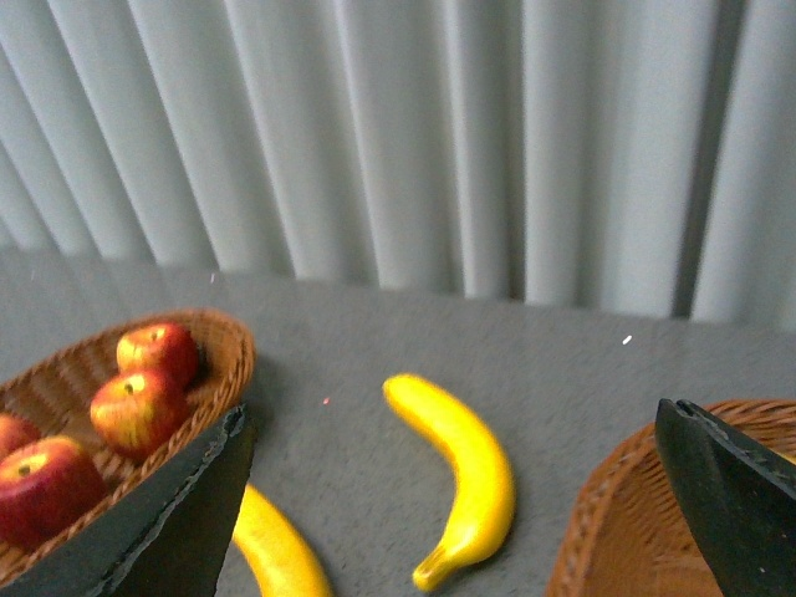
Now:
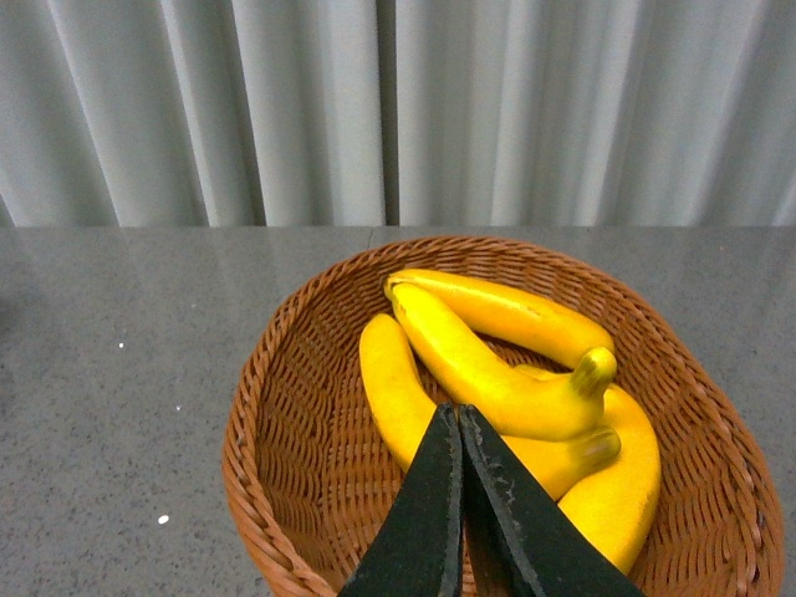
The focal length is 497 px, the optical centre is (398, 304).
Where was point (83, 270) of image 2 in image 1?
[350, 342]
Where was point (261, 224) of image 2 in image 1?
[519, 298]
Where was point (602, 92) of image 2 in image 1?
out of view
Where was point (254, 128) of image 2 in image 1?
[529, 204]
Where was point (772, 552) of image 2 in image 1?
out of view
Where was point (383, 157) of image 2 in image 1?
[682, 239]
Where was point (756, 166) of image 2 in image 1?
out of view
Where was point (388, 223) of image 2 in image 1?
[674, 312]
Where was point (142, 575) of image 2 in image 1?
out of view
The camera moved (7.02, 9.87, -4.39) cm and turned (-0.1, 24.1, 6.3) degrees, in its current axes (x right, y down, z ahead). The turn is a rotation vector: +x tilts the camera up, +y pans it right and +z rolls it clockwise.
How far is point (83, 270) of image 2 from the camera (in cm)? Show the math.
Same point in image 1: (350, 342)
Lens distortion: small
Without the rotation = (350, 342) rotated by (0.1, -24.1, -6.3) degrees = (121, 365)
Parallax in y = 365 - 270 = 95 px
Pixels from centre = 365 - 304 = 61 px
Depth = (focal length · move down - pixels from centre · move ahead) / parallax = (497 · 9.87 - 61 · (-4.39)) / 95 = (4905.39 - (-267.79)) / 95 = 5173.18 / 95 = 54.5 cm
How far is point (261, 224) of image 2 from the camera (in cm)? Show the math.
Same point in image 1: (519, 298)
Lens distortion: small
Without the rotation = (519, 298) rotated by (0.1, -24.1, -6.3) degrees = (306, 296)
Parallax in y = 296 - 224 = 72 px
Pixels from centre = 296 - 304 = -8 px
Depth = (focal length · move down - pixels from centre · move ahead) / parallax = (497 · 9.87 - (-8) · (-4.39)) / 72 = (4905.39 - 35.12) / 72 = 4870.27 / 72 = 67.6 cm
